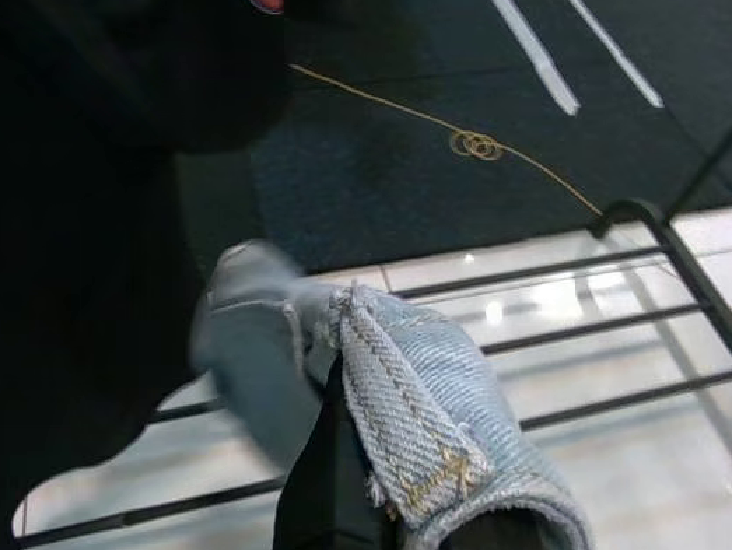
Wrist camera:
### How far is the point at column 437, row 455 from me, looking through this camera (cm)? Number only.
6.1

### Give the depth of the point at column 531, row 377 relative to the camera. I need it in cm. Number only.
89.4

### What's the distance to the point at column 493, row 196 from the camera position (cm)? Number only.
108.2

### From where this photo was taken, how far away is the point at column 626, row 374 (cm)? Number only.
92.0

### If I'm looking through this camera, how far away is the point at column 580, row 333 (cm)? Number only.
82.4

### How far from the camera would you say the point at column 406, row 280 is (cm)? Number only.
96.6

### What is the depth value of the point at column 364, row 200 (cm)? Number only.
104.1

